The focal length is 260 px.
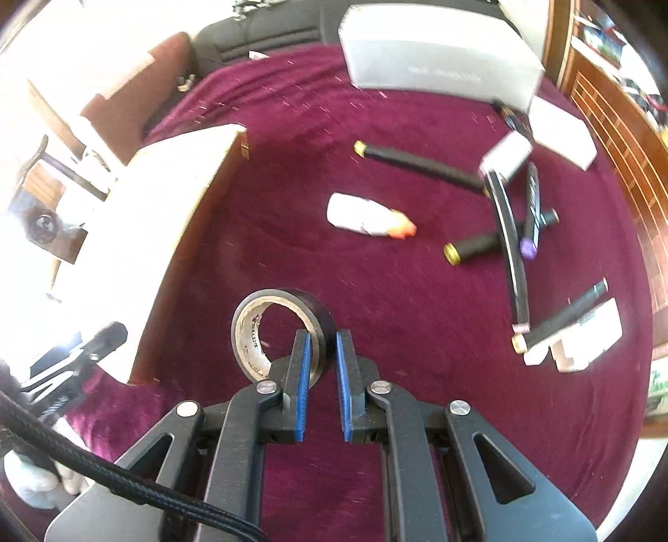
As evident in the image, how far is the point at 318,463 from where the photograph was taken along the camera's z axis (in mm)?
154

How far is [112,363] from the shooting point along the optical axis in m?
0.170

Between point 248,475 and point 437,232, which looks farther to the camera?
point 437,232

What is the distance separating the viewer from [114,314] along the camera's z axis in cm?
23.8

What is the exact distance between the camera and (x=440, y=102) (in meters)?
0.278

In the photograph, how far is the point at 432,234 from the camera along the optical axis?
0.679 ft

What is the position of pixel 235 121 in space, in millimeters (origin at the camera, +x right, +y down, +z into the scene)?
(-141, -244, 341)

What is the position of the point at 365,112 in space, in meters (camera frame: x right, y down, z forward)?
(0.055, -0.214, 0.289)

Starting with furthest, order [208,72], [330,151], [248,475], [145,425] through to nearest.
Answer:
[208,72] > [330,151] > [145,425] > [248,475]

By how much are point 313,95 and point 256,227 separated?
0.817ft

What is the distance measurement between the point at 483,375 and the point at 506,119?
33.4 cm

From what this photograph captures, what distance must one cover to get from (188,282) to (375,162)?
23.0cm

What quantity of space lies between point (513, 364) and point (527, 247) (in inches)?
3.66

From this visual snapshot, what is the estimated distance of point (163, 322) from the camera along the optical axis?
205 mm

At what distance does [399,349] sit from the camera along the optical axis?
0.178 metres

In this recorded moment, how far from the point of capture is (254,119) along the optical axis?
33.0cm

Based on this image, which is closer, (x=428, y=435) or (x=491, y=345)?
(x=428, y=435)
